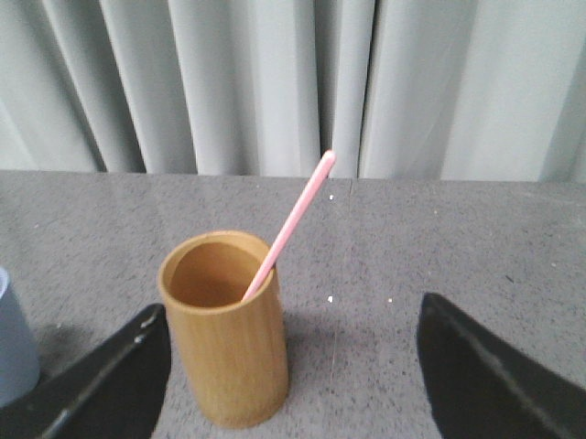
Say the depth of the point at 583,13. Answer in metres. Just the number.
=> 0.480
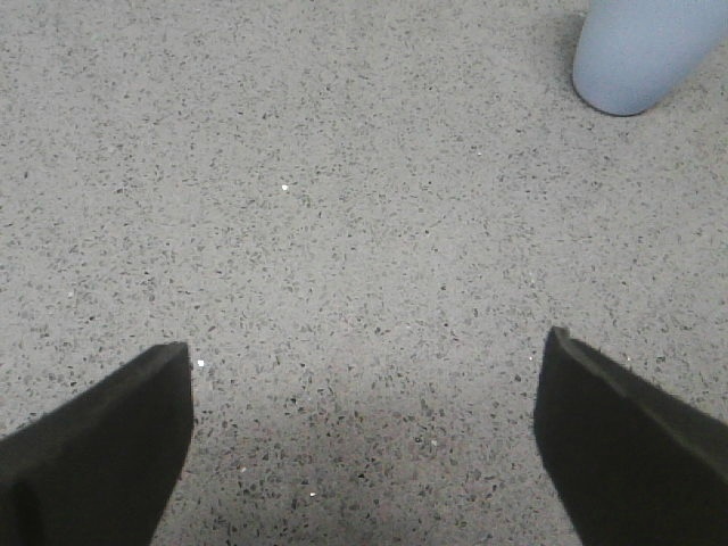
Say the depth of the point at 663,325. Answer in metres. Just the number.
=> 0.281
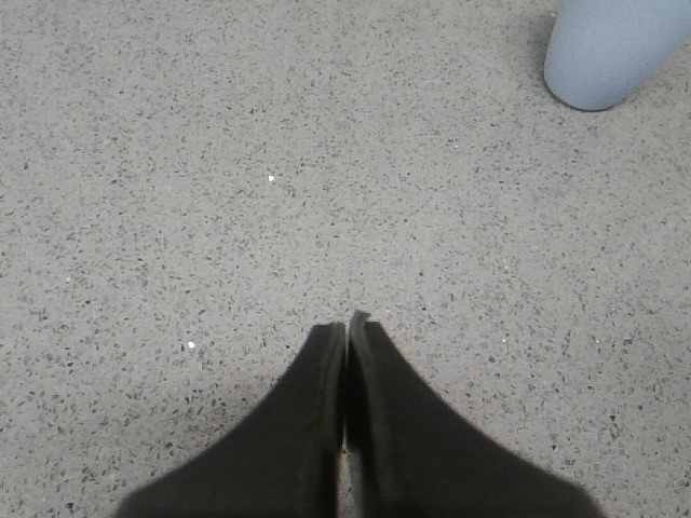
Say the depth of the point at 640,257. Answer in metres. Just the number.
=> 0.297
